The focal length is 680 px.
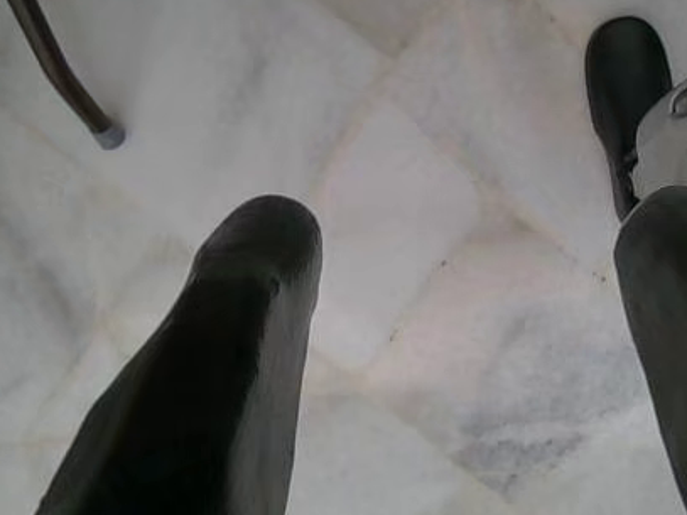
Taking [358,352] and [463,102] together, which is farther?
[358,352]

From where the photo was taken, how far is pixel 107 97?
0.665 meters

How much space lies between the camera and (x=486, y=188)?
60.3 centimetres

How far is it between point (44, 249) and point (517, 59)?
0.527m

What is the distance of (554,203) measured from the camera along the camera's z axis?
59.1 cm

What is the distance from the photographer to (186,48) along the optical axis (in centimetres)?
62.9

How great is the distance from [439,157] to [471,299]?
0.462 feet

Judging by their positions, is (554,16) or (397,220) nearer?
(554,16)

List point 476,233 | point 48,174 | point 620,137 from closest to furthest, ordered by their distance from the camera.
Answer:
point 620,137, point 476,233, point 48,174

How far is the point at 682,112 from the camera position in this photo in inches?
12.45

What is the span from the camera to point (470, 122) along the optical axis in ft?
1.925

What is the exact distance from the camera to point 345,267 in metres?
0.665

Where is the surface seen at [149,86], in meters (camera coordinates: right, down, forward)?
(-0.181, -0.161, 0.651)

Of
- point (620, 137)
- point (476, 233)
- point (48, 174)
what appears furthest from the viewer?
point (48, 174)

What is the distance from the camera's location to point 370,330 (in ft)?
2.233

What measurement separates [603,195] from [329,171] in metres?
0.251

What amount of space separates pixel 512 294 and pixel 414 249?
10.2 cm

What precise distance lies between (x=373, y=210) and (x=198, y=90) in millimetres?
199

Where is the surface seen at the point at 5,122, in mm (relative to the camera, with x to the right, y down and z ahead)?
(-337, -137, 709)

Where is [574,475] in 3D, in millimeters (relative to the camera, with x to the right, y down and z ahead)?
(235, 221, 674)

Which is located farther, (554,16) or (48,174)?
(48,174)

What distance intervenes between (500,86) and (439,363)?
277 mm

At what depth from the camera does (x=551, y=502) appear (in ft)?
2.269
